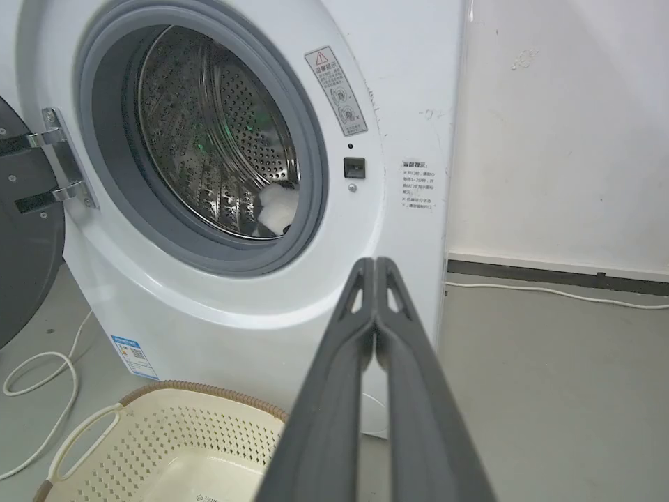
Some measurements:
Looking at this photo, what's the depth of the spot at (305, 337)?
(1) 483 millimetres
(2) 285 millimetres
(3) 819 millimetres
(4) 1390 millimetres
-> (1) 483 millimetres
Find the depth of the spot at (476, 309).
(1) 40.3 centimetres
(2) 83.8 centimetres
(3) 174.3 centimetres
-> (2) 83.8 centimetres
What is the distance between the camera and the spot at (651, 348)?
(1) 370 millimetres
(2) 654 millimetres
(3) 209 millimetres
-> (2) 654 millimetres
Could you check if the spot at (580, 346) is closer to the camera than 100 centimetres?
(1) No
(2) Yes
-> (2) Yes
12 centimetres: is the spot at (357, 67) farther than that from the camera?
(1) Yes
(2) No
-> (1) Yes
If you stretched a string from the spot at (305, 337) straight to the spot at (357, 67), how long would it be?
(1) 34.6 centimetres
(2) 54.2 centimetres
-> (1) 34.6 centimetres
